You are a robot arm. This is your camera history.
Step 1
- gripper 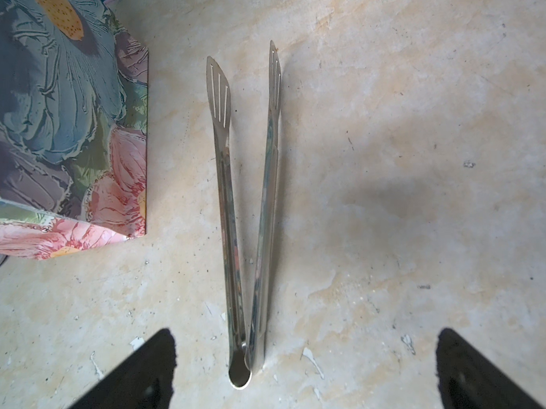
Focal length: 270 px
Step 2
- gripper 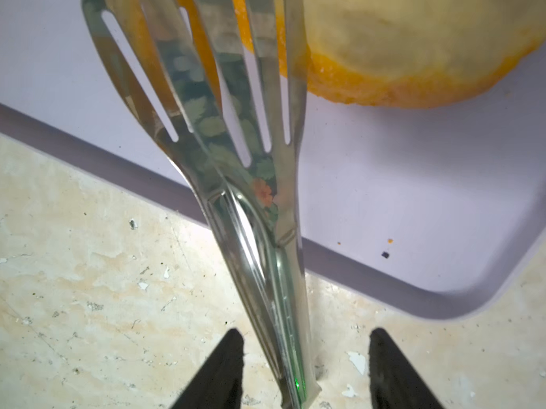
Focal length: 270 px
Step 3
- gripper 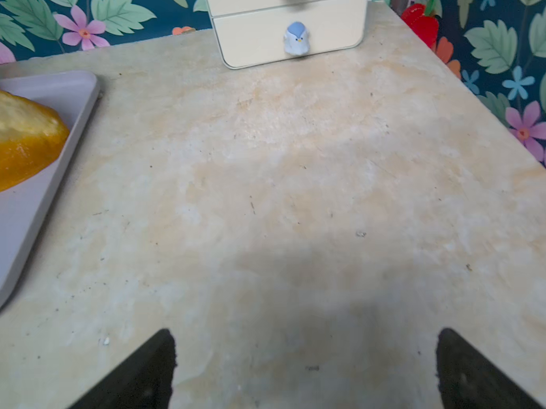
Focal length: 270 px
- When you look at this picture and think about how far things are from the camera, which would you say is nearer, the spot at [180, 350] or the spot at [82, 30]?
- the spot at [180, 350]
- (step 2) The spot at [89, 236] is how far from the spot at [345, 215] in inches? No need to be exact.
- 7 inches
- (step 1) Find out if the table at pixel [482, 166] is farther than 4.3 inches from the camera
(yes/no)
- yes
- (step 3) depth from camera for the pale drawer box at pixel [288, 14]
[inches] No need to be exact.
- 11 inches
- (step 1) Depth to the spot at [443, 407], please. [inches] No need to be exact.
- 3 inches
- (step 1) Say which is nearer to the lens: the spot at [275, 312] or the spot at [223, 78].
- the spot at [275, 312]
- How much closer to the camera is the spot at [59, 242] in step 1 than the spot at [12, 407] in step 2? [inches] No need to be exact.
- 3 inches
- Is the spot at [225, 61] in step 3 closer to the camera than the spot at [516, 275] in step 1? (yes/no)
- no
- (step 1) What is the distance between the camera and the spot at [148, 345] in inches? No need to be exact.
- 3 inches
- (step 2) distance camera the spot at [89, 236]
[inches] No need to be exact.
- 8 inches
